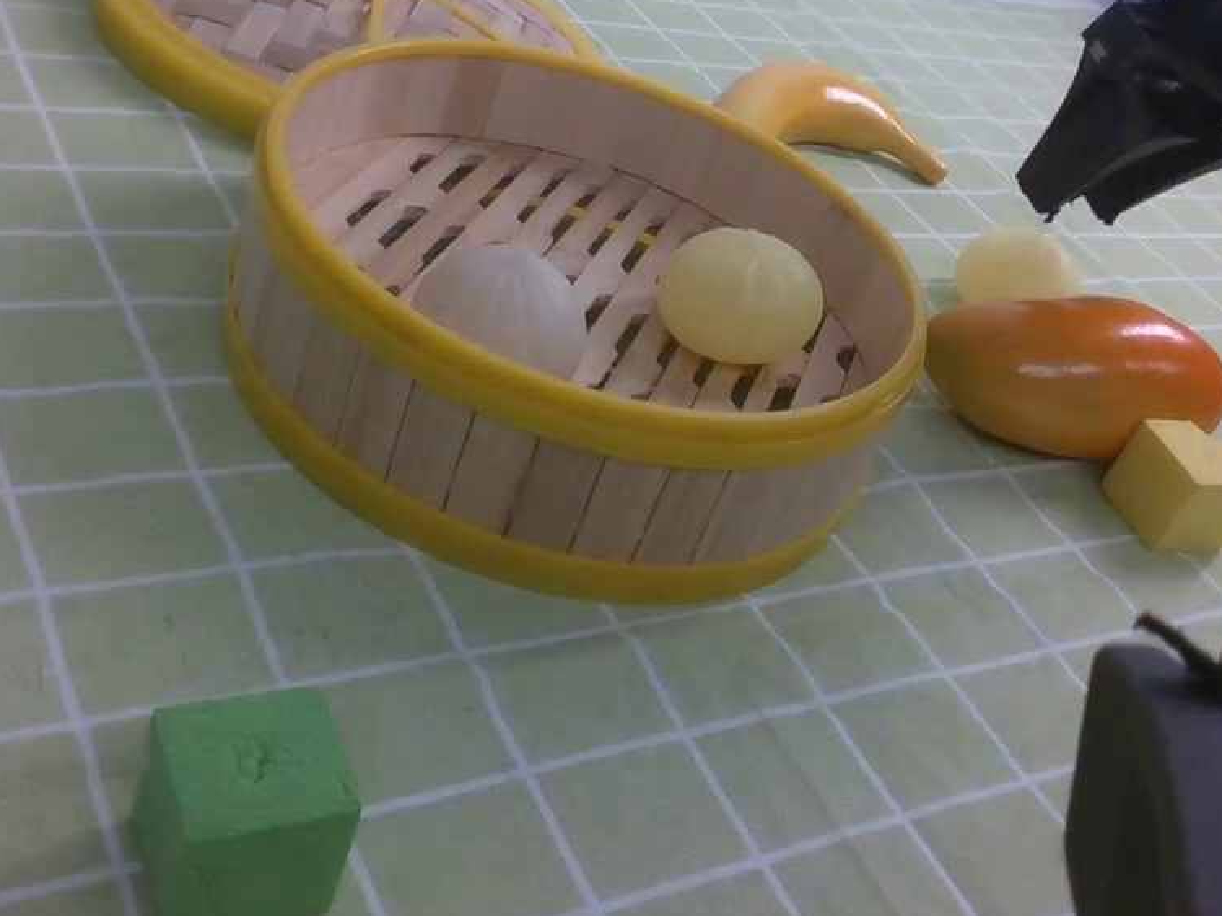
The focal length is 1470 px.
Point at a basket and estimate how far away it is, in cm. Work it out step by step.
Position in the image: (643, 482)
Opposite edges: (251, 199), (870, 455)
Apparent span = sqrt((870 - 251)^2 + (455 - 199)^2) = 670 px
Real span ≈ 19.0 cm
Distance = focal length * real span / apparent span = 1470 * 19.0 / 670 = 41.7 cm
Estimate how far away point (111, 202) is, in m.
0.486
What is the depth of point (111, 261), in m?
0.461
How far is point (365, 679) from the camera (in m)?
0.356
